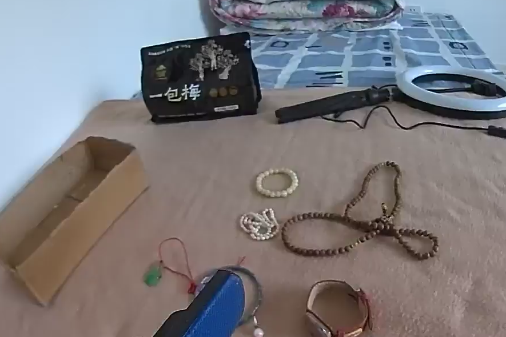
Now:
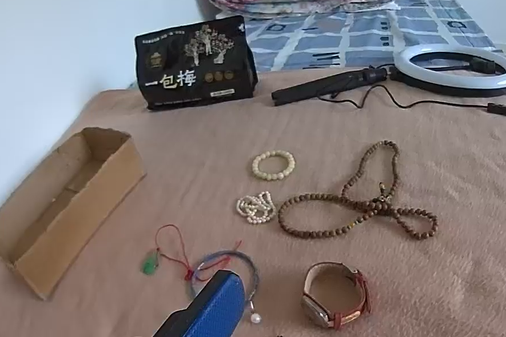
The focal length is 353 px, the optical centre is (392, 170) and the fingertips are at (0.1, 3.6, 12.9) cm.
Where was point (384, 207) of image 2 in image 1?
[386, 227]
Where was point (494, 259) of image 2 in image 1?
[494, 279]
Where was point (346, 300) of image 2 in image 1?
[349, 317]
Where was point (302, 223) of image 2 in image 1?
[306, 241]
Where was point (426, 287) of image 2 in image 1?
[427, 305]
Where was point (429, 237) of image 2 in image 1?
[430, 258]
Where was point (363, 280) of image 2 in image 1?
[365, 298]
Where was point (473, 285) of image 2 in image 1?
[473, 305]
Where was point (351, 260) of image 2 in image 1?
[354, 278]
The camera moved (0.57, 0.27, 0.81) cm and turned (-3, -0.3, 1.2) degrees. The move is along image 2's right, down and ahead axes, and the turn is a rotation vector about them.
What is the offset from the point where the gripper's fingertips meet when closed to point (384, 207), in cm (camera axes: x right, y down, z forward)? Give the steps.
Match in image 1: (386, 227)
Lens distortion: small
Without the rotation = (386, 227) rotated by (3, 0.3, -1.2) degrees = (389, 208)
Disparity in x = 389 - 384 = 5 px, too small to triangulate
Depth by eye ≈ 36.3 cm
Right of the camera = (x - centre x) · depth / focal length = (384 - 392) · 36.3 / 353 = -0.8 cm
Down from the camera = (y - centre y) · depth / focal length = (207 - 170) · 36.3 / 353 = 3.8 cm
From the fingertips = (right, down, depth) - fingertips = (-0.8, 3.8, 36.3) - (0.1, 3.6, 12.9) = (-0.9, 0.2, 23.4) cm
Between the fingers? no
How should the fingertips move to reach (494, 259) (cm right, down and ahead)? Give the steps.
Match in image 1: (494, 279)
Lens distortion: small
Without the rotation = (494, 279) rotated by (3, 0.3, -1.2) degrees = (497, 257)
Disparity in x = 497 - 494 = 3 px, too small to triangulate
Depth by eye ≈ 32.3 cm
Right of the camera ≈ 9.9 cm
Down from the camera ≈ 8.7 cm
From the fingertips = (right, down, depth) - fingertips = (9.9, 8.7, 32.3) - (0.1, 3.6, 12.9) = (9.8, 5.1, 19.4) cm
Between the fingers? no
